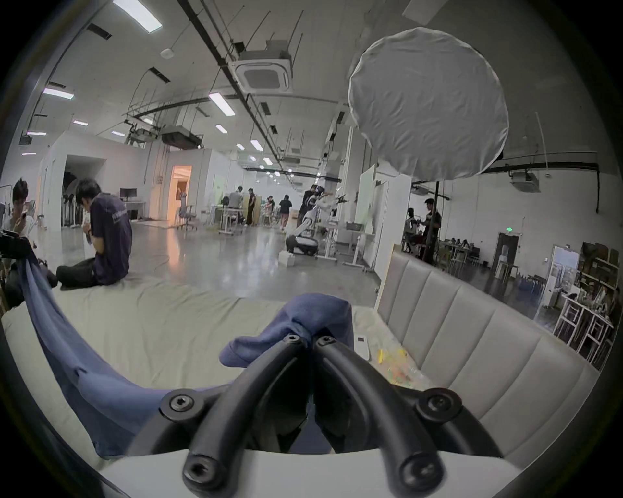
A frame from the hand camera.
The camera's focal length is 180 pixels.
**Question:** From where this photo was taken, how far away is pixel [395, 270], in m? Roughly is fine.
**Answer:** 0.83 metres.

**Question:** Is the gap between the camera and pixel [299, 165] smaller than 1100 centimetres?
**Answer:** Yes

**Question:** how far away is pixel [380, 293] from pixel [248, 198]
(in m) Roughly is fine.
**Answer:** The distance is about 6.30 metres.

